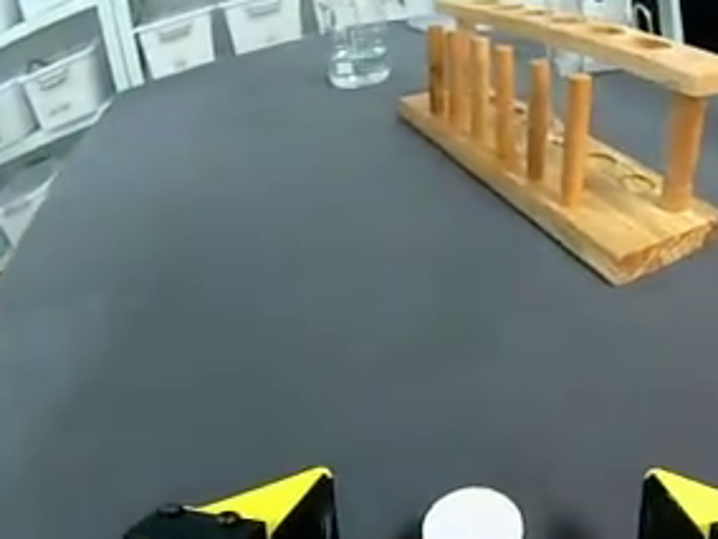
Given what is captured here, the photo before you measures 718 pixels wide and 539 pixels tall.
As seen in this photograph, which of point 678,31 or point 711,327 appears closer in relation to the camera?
point 711,327

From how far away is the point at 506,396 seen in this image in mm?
163

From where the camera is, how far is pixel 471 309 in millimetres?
201

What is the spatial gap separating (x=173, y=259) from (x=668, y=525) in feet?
0.852

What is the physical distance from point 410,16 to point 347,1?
27.3 centimetres

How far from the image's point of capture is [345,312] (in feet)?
0.705

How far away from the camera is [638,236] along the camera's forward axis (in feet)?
0.640

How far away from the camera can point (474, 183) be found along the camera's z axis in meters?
0.283

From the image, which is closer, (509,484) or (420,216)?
(509,484)

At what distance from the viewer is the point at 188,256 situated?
277 millimetres

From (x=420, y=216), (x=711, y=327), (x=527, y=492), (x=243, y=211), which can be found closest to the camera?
(x=527, y=492)

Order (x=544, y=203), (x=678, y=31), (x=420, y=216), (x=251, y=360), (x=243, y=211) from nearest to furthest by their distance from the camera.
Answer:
(x=251, y=360) → (x=544, y=203) → (x=420, y=216) → (x=243, y=211) → (x=678, y=31)

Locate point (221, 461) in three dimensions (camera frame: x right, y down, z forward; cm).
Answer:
(-4.8, 6.2, 16.5)

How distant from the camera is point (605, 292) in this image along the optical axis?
193 mm

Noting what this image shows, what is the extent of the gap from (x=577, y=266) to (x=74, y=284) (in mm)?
270

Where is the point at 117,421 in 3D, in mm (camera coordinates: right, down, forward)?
(-97, 56, 188)

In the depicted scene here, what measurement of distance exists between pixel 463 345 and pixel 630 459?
0.237 feet

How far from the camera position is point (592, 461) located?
0.135m

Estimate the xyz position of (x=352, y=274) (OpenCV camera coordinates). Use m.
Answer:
(-0.003, 0.002, 0.235)

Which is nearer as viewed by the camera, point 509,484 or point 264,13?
point 509,484

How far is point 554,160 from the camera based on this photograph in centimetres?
26.0

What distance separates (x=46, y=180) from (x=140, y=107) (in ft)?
5.263

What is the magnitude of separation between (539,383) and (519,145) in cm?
15.2
